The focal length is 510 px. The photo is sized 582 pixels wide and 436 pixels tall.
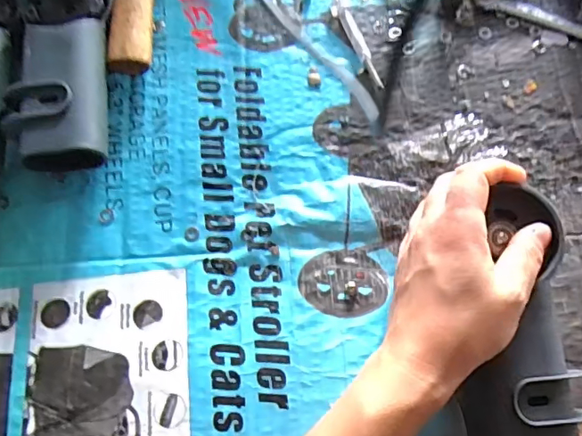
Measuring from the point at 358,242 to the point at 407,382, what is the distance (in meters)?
0.116

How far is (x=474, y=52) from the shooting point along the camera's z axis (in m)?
0.390

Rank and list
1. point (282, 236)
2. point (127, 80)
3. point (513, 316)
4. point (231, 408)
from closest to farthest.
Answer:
1. point (513, 316)
2. point (231, 408)
3. point (282, 236)
4. point (127, 80)

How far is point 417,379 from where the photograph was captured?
25.3cm

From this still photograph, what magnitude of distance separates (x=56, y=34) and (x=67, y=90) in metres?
0.052

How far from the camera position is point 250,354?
0.319 metres

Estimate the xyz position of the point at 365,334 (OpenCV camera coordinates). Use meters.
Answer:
(0.048, 0.075, 0.324)

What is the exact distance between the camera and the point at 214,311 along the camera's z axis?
13.07 inches

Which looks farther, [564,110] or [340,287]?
[564,110]

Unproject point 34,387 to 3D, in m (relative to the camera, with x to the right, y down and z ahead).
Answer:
(-0.156, 0.104, 0.319)

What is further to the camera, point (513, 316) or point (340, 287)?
point (340, 287)

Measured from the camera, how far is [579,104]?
1.227 ft

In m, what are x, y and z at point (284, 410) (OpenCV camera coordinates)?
(-0.003, 0.116, 0.308)

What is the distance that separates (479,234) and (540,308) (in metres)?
0.062

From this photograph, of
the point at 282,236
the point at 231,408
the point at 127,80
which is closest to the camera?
the point at 231,408

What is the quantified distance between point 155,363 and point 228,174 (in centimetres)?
13.4

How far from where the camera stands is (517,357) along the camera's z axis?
0.280m

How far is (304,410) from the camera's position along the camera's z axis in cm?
30.8

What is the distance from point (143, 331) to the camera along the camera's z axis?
1.079ft

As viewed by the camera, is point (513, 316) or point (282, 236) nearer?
point (513, 316)

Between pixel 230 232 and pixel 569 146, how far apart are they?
0.255 m

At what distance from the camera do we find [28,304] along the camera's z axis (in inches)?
13.36

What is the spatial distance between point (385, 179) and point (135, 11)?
0.726ft
